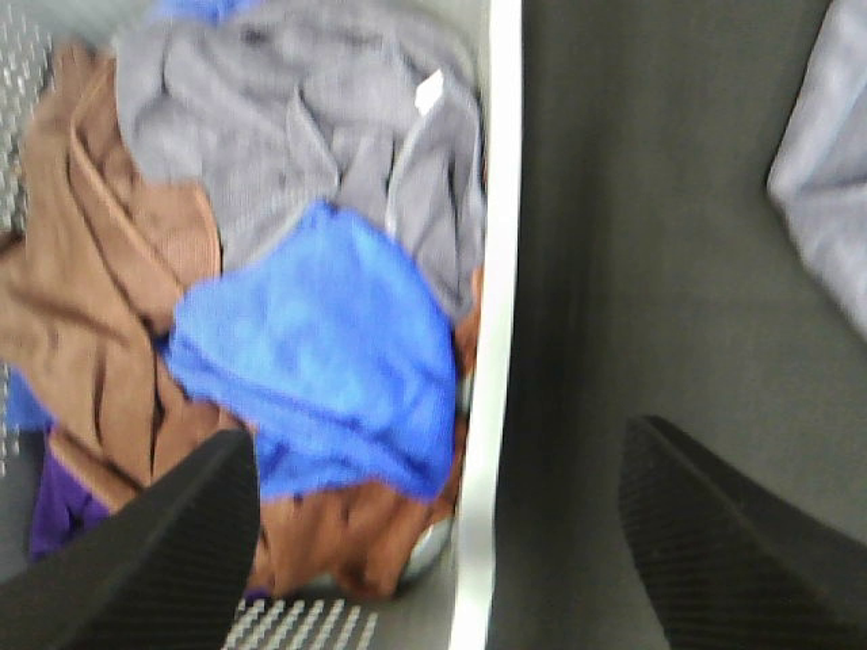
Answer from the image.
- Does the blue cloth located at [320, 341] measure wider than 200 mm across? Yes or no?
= No
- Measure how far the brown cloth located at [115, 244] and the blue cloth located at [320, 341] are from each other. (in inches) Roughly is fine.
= 5
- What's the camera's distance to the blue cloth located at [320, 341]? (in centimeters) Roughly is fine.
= 34
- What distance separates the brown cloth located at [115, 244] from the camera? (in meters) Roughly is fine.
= 0.34
